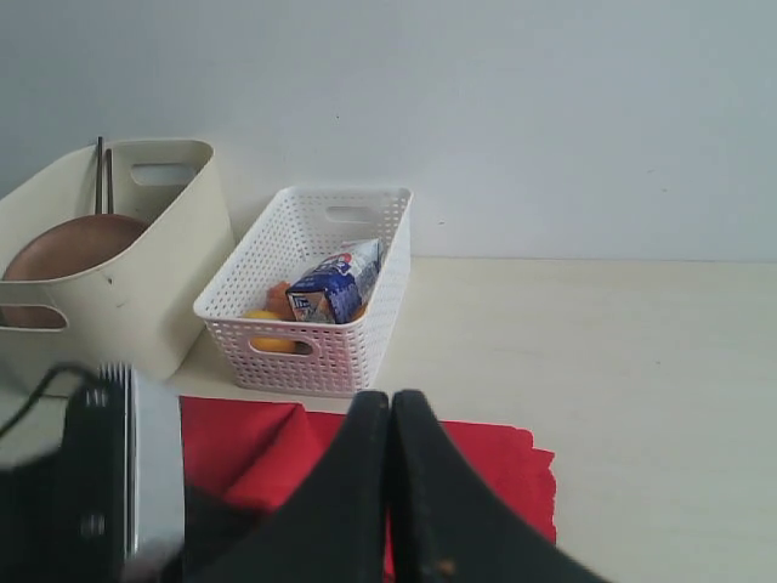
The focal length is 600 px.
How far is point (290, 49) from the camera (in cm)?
55.0
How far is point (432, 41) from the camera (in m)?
0.520
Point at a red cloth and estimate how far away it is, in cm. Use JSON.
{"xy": [249, 452], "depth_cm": 45.4}
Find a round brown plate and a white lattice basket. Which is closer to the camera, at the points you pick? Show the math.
Round brown plate: pixel (85, 242), depth: about 57.2 cm
White lattice basket: pixel (306, 224), depth: about 65.2 cm
Compare the depths: 57.2 < 65.2
Closer: round brown plate
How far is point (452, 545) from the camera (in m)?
0.067
